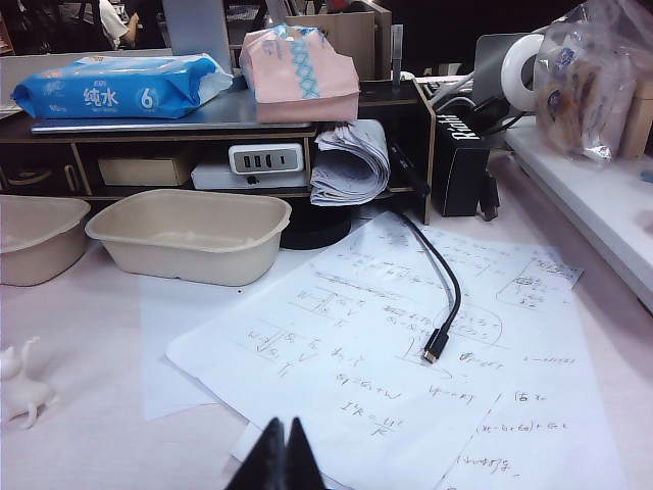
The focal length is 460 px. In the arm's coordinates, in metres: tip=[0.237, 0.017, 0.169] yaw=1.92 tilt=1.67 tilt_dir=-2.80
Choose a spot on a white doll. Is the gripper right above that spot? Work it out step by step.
White doll: at (22, 383)
Going straight down, the gripper lands: below the image
Offset right in the image ≈ -0.202 m
Offset up in the image ≈ 0.159 m
Image right, in the arm's axes = (cos(yaw), sin(yaw)) = (cos(1.92), sin(1.92)) = (-0.342, 0.940)
Image up, in the arm's axes = (-sin(yaw), cos(yaw)) = (-0.940, -0.342)
Move = offset right * image right + offset up * image up = -0.202 * (-0.342, 0.940) + 0.159 * (-0.940, -0.342) = (-0.080, -0.244) m
New position = tip + move = (0.237, 0.017) + (-0.080, -0.244) = (0.157, -0.227) m
Length of the move = sqrt((-0.080)^2 + (-0.244)^2) = 0.257 m
Lined up (within 0.02 m)? 0.257 >= 0.02, so no
